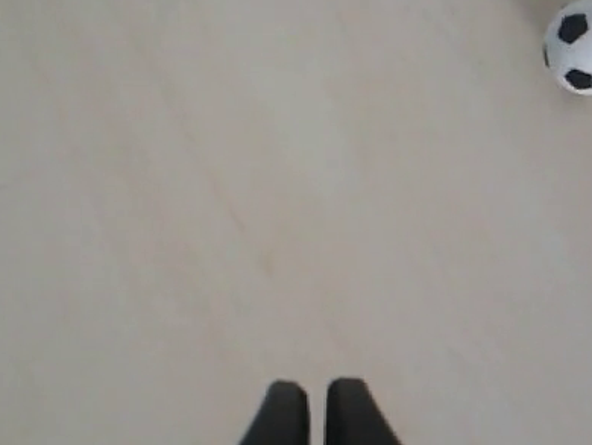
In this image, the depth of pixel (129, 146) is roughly 33 cm.
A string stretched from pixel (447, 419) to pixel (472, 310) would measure 4 cm.
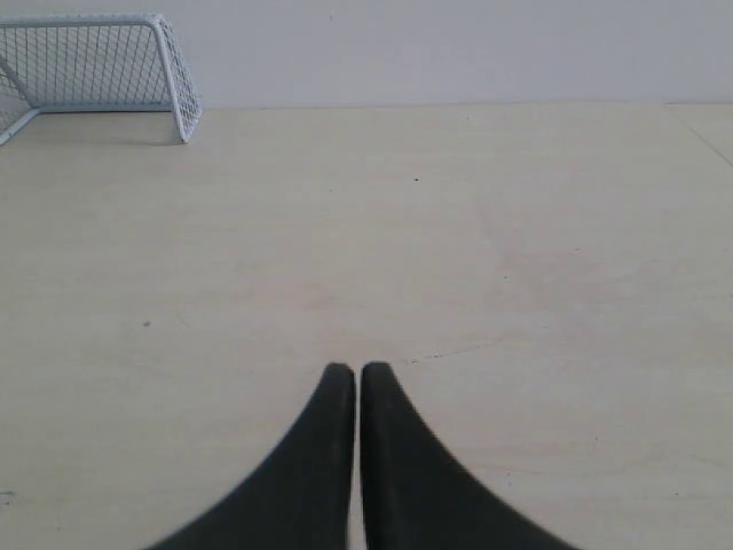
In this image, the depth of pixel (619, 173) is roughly 53 cm.
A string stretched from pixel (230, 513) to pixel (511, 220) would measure 43 cm.
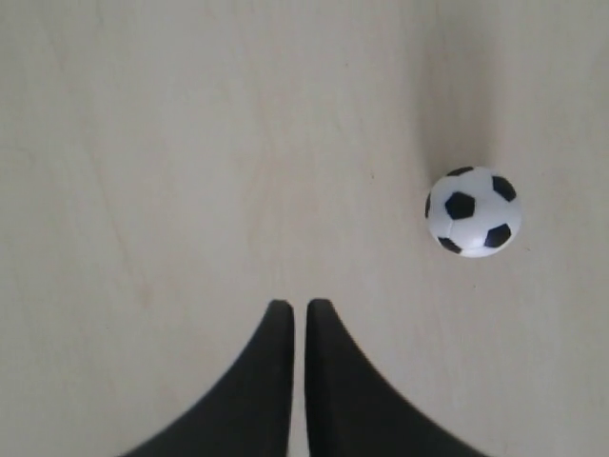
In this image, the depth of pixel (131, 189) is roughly 21 cm.
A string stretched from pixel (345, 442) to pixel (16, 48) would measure 22 cm.
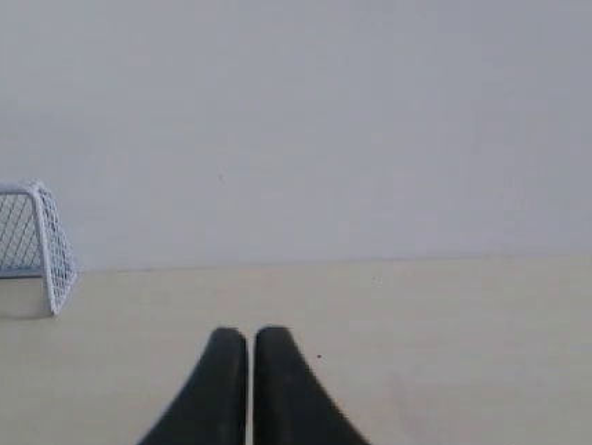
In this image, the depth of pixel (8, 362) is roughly 55 cm.
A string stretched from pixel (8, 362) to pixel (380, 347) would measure 30 cm.
